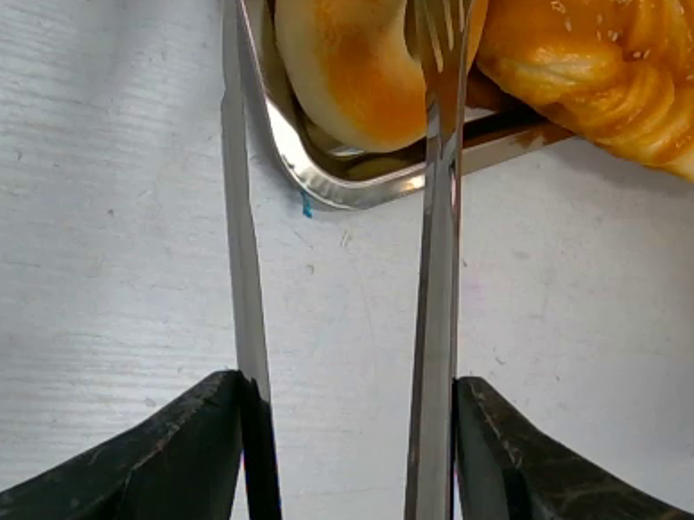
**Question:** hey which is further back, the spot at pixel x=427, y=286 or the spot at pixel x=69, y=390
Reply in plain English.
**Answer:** My answer is the spot at pixel x=69, y=390.

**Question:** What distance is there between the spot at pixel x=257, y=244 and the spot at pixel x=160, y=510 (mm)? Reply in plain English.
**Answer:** About 182 mm.

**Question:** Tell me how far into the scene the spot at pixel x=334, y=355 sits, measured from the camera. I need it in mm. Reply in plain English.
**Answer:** Depth: 294 mm.

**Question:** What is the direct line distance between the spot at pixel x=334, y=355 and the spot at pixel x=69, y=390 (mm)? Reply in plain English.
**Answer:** Looks like 105 mm.

